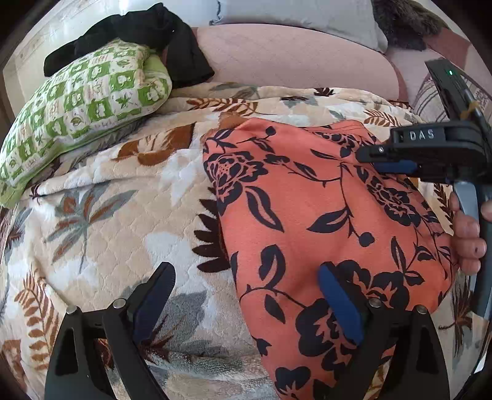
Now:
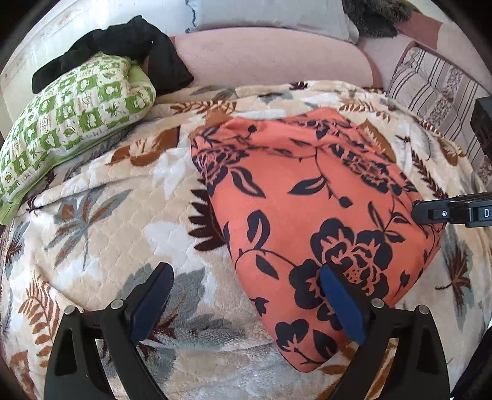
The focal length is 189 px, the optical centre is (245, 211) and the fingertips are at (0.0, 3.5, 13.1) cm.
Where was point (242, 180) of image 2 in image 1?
[259, 205]
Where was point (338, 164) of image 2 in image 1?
[363, 189]
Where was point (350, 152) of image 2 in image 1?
[374, 177]
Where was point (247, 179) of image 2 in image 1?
[264, 205]
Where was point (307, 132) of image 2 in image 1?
[331, 145]
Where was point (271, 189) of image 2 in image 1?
[290, 219]
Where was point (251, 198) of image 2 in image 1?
[267, 229]
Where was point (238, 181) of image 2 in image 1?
[253, 206]
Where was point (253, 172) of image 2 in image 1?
[272, 196]
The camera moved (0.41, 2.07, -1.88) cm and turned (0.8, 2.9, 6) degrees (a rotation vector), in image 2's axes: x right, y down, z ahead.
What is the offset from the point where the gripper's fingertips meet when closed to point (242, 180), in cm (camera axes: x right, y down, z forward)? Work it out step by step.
Same point in image 1: (259, 205)
Lens distortion: small
Corrected for the turn = (259, 205) rotated by (-0.8, -2.9, -6) degrees = (249, 207)
Shift in y = 207 - 180 = 27 px
Pixels from centre = 207 - 211 = -4 px
Depth = (focal length * move down - pixels from centre * move ahead) / shift = (189 * 2.07 - (-4) * (-1.88)) / 27 = (391.23 - 7.52) / 27 = 383.71 / 27 = 14.2 cm
Right of the camera = (x - centre x) * depth / focal length = (242 - 245) * 14.2 / 189 = -0.2 cm
Down from the camera = (y - centre y) * depth / focal length = (180 - 211) * 14.2 / 189 = -2.3 cm
From the fingertips = (right, down, depth) - fingertips = (-0.2, -2.3, 14.2) - (0.0, 3.5, 13.1) = (-0.2, -5.8, 1.1) cm
Between the fingers? no
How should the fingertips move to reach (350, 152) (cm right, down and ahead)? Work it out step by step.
Same point in image 1: (374, 177)
Lens distortion: too large to triangulate
Depth by eye ~ 17.8 cm
Right of the camera ~ 11.7 cm
Down from the camera ~ -6.5 cm
From the fingertips = (right, down, depth) - fingertips = (11.7, -6.5, 17.8) - (0.0, 3.5, 13.1) = (11.7, -10.0, 4.7) cm
Between the fingers? no
